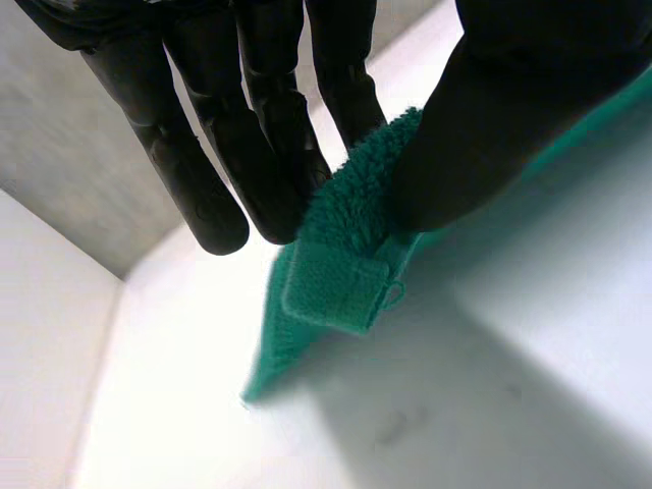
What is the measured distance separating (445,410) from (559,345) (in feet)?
0.166

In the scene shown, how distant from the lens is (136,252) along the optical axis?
672 mm

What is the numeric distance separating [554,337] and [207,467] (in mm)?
190

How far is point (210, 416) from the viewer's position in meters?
0.251

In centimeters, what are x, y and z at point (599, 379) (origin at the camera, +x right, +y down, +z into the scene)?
(9.4, 4.5, 13.7)

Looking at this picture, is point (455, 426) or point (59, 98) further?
point (59, 98)

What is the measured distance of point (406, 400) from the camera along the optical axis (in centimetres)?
17.4

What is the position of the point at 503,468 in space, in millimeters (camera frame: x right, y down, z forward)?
(60, 75, 134)

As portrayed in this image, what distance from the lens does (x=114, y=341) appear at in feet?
1.505

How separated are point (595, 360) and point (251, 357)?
0.651ft

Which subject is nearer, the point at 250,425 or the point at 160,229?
the point at 250,425

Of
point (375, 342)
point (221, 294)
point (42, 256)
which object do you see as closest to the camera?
point (375, 342)

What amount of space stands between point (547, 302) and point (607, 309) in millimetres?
22

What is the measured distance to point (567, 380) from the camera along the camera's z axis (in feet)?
0.467

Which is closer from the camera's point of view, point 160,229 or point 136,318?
point 136,318

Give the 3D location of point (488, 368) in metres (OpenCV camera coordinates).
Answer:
(0.066, 0.049, 0.163)

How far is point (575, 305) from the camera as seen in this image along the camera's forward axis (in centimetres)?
16.0

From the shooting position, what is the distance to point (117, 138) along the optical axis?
0.602m

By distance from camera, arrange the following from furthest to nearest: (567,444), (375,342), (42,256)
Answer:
1. (42,256)
2. (375,342)
3. (567,444)

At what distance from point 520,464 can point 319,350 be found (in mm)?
121

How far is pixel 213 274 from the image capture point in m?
0.415

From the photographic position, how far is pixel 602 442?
4.89 inches
